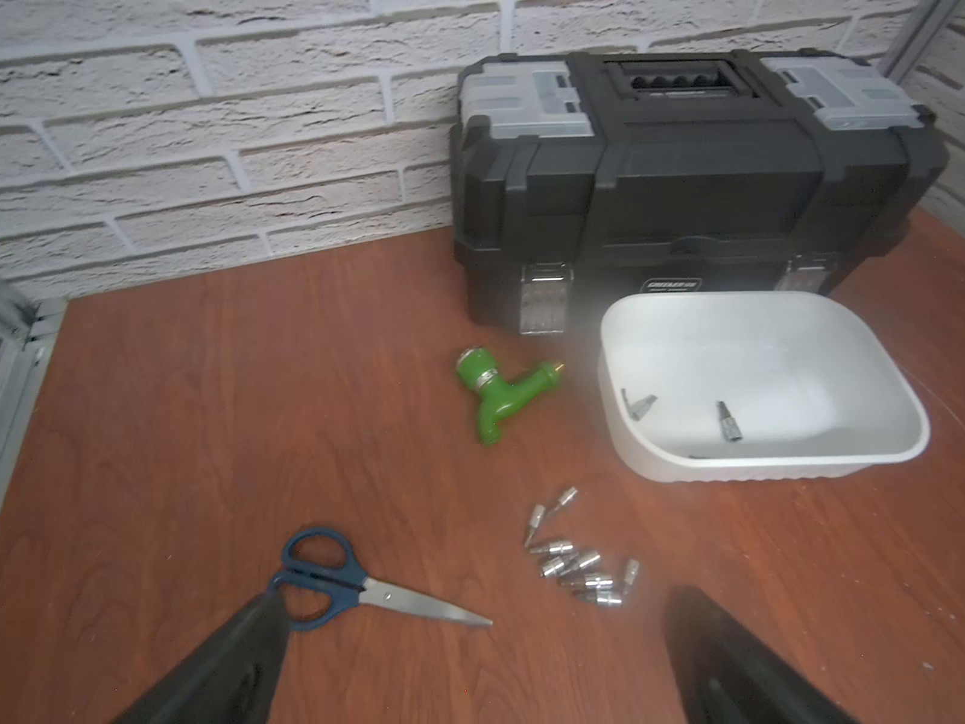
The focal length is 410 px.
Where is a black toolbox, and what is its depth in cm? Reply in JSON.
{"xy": [711, 172], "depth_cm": 31.9}
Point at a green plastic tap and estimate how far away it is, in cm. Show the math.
Pixel: (502, 398)
Edge pixels: (469, 348), (524, 406)
Span in pixels = √((524 − 469)² + (406 − 348)²) = 80 px
Actual span ≈ 7.2 cm
Distance from the camera = focal length × actual span / span in pixels = 410 × 7.2 / 80 = 36.9 cm
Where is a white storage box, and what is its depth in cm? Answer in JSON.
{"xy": [780, 353], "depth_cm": 42.6}
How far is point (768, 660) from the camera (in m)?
0.07
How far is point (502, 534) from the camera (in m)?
0.33
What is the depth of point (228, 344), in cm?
43.4
